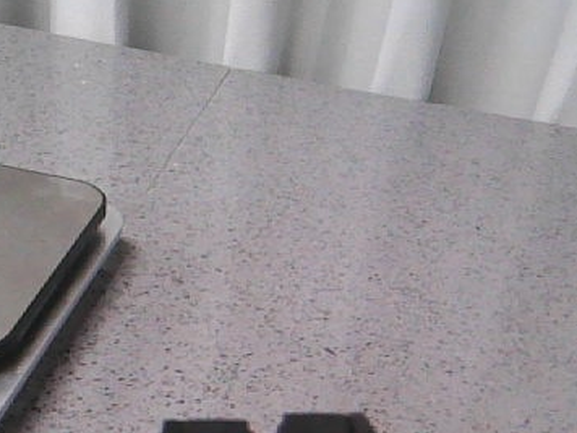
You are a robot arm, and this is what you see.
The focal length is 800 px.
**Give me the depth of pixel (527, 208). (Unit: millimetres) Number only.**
528

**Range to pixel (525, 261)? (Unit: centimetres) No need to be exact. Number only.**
47

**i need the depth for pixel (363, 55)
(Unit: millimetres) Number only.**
682

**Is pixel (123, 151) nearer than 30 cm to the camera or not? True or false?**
False.

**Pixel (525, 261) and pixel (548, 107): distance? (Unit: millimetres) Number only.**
250

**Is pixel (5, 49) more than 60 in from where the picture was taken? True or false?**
False.

